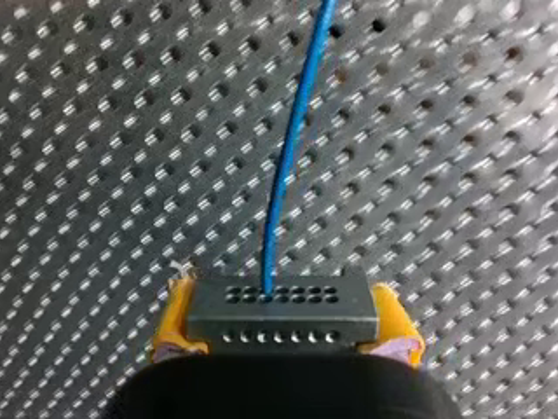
Which of the spot at (x=98, y=175) and the spot at (x=515, y=95) is at the front, depth-wise? -> the spot at (x=515, y=95)
I need to know if the perforated worktop at (x=34, y=175) is closer than 10 centimeters to the camera. Answer yes or no. -> no
I'd like to know the distance between the perforated worktop at (x=34, y=175) and the spot at (x=360, y=219). In cm, please. -> roughly 18.6 centimeters
What's the straight distance from the spot at (x=515, y=95) over to the spot at (x=321, y=255), in cm? -> roughly 12.8 centimeters
Tell me the distance from the viewpoint to the spot at (x=360, y=219). In cm, please. -> roughly 28.9 centimeters
what depth is the spot at (x=248, y=262) at
In cm, please. -> roughly 30.9 centimeters
How far is the spot at (x=161, y=157) from me, looking through this camera, in cm? -> roughly 28.6 centimeters
